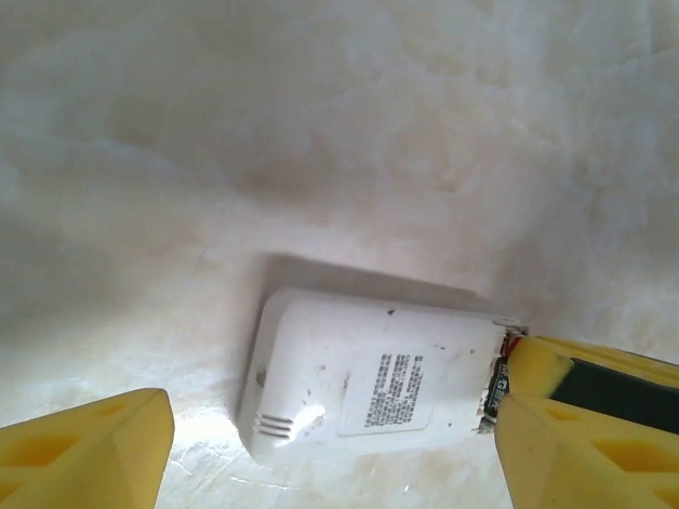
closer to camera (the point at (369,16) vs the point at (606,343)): point at (369,16)
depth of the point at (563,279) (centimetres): 21
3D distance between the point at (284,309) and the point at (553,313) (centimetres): 15
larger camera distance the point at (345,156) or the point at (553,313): point at (553,313)
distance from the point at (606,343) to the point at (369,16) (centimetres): 22
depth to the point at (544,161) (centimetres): 19
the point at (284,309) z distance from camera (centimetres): 12
